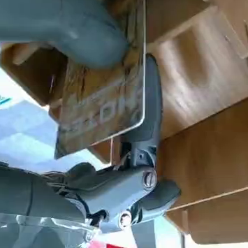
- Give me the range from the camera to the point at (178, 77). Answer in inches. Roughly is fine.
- 7 inches
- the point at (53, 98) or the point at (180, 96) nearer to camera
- The point at (53, 98)
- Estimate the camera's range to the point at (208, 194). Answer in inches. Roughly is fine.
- 7 inches
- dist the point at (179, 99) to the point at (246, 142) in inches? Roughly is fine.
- 2 inches
